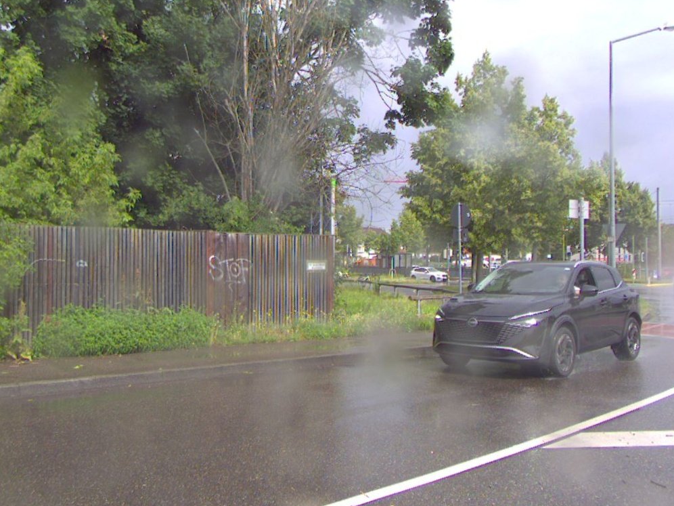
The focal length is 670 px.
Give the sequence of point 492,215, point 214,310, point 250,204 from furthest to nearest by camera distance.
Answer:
point 492,215, point 250,204, point 214,310

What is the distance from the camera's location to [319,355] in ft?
36.2

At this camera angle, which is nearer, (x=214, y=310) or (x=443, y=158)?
(x=214, y=310)

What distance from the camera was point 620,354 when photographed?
11538mm

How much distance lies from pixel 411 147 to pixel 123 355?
32.3 metres

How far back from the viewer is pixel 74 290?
10.7 metres

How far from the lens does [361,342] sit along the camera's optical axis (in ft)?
39.9

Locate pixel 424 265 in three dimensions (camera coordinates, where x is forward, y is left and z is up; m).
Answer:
(71.15, -8.71, -1.29)

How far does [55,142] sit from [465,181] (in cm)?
2455

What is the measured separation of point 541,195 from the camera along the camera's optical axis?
32.6m

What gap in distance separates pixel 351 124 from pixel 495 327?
10027 millimetres

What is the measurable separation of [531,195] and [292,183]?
69.2ft

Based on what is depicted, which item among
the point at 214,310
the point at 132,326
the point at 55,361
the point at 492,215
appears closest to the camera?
the point at 55,361

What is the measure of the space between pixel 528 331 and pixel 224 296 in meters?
5.62

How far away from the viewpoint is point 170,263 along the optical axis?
1207 centimetres

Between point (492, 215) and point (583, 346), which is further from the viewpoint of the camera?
point (492, 215)

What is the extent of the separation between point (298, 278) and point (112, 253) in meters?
4.34

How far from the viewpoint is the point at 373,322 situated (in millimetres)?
14634

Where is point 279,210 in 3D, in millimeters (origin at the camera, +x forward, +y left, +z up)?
(14594, 1289, 896)

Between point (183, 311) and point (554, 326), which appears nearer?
point (554, 326)

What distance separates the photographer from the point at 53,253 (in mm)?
10459

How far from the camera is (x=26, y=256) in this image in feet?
33.2

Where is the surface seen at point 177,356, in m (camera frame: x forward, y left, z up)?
(11.07, 2.71, -1.70)
